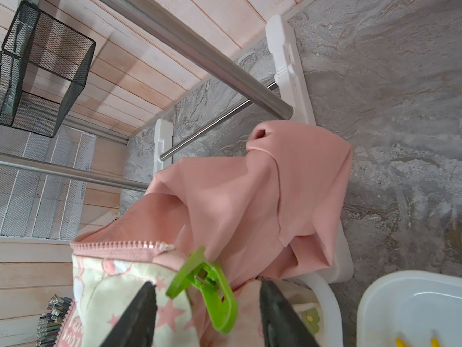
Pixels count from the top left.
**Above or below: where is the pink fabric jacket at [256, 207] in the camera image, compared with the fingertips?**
Above.

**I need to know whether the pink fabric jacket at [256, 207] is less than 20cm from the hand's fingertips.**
Yes.

